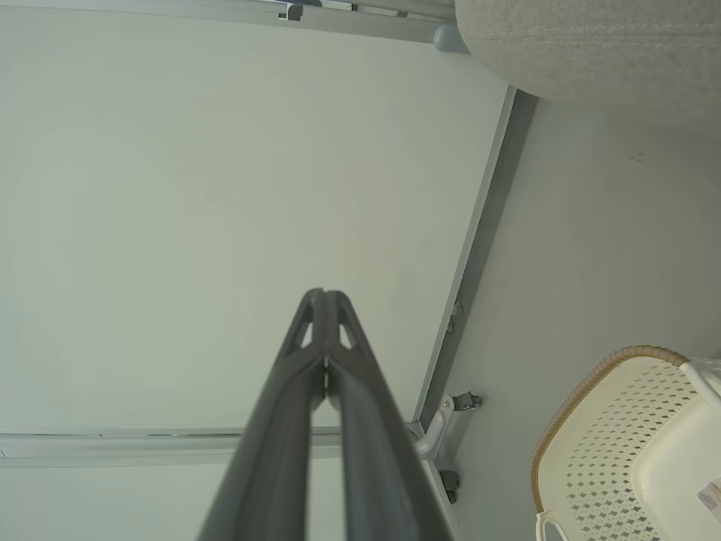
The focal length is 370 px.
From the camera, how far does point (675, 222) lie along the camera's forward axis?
0.50m

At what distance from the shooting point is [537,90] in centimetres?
34.0

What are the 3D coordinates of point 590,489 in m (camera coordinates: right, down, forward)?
(0.293, 0.280, 0.498)

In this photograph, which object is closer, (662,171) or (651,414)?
(651,414)

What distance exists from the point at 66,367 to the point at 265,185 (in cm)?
66.6

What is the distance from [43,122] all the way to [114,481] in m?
0.77

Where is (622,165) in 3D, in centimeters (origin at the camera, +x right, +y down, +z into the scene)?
(37.4, -15.0, 56.7)

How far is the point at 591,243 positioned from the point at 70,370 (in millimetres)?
1112

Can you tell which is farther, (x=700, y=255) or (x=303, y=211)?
(x=303, y=211)

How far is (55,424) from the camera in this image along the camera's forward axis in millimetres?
870

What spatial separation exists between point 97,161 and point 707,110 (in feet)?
2.58

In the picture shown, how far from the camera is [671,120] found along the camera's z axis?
233 millimetres

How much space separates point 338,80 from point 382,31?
10.5 centimetres

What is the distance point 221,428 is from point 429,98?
37.43 inches

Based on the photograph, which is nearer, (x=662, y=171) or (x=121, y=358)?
(x=662, y=171)

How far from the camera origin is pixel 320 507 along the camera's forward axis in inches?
32.16

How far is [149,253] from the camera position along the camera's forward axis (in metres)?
0.71

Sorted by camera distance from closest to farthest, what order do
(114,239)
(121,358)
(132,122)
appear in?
1. (132,122)
2. (114,239)
3. (121,358)

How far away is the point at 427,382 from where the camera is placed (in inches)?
40.49

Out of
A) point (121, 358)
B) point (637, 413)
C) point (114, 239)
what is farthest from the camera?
point (121, 358)

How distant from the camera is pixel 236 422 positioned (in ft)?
3.19

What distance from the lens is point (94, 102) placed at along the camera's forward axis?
0.57 meters

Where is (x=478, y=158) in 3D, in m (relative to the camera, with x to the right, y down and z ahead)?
(0.228, -0.218, 0.755)
